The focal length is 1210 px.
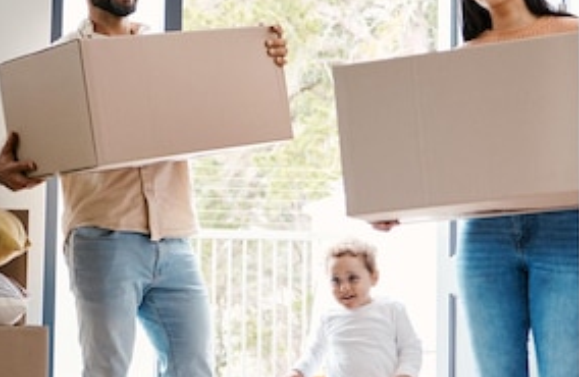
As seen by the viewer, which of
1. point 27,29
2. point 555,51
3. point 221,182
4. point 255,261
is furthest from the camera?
point 221,182

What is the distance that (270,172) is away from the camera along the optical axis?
632 centimetres

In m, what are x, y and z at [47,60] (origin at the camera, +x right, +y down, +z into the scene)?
(-0.48, -0.25, 2.38)

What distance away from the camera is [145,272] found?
274 cm

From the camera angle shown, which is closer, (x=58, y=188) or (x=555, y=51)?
(x=555, y=51)

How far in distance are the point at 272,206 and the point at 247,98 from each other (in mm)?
3745

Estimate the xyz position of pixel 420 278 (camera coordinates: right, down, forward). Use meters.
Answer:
(0.59, 0.41, 5.49)

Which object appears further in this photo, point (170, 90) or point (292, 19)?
point (292, 19)

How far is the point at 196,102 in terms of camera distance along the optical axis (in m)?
2.44

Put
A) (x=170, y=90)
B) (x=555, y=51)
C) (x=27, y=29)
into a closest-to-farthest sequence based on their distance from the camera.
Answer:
1. (x=555, y=51)
2. (x=170, y=90)
3. (x=27, y=29)

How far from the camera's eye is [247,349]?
5.35 m

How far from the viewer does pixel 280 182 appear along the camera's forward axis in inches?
248

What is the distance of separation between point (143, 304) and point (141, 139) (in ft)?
1.94

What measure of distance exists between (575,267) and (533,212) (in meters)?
0.13

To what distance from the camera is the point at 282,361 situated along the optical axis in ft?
17.5

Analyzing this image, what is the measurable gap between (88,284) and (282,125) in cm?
58

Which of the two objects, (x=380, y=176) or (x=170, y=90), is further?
(x=170, y=90)

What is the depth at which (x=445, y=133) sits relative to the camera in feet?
6.37

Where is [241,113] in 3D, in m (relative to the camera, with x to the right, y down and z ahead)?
(-0.10, -0.15, 2.48)

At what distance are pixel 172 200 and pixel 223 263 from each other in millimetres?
2501

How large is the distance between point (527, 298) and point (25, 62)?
3.57 ft

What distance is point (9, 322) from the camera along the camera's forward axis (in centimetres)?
228

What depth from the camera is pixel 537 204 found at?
2.00 metres
